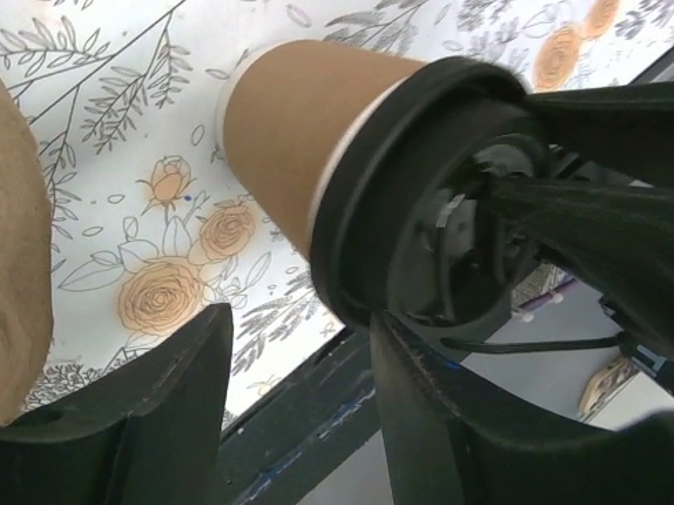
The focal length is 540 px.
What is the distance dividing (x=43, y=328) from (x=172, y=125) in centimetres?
10.1

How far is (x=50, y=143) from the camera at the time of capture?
17.6 cm

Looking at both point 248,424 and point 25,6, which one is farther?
point 248,424

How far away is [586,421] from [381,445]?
0.500 metres

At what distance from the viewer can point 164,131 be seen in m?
0.199

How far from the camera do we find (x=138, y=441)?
67mm

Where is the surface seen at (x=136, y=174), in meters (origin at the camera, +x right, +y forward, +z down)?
(-0.076, 0.201, -0.030)

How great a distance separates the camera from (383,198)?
0.134 metres

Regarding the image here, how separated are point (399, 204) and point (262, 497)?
1.007 ft

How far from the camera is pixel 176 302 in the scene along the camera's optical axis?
0.795 ft

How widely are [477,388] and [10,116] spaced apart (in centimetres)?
9.8

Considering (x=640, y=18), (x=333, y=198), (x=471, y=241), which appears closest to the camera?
(x=333, y=198)

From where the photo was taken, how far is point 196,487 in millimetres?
103

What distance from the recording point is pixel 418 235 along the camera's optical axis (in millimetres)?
144

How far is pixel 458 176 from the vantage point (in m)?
0.142

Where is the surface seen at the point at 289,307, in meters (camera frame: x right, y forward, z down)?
(-0.026, 0.291, 0.030)

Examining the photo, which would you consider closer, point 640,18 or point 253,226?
point 253,226

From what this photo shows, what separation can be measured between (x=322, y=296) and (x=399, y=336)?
4.1 centimetres

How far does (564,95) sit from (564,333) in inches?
18.23

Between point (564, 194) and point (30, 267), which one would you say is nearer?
point (30, 267)

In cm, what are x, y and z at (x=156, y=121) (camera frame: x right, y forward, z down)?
(-6.7, 19.5, -4.8)

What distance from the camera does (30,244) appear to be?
0.366 feet

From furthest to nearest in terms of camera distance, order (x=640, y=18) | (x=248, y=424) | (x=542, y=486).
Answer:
(x=640, y=18) → (x=248, y=424) → (x=542, y=486)
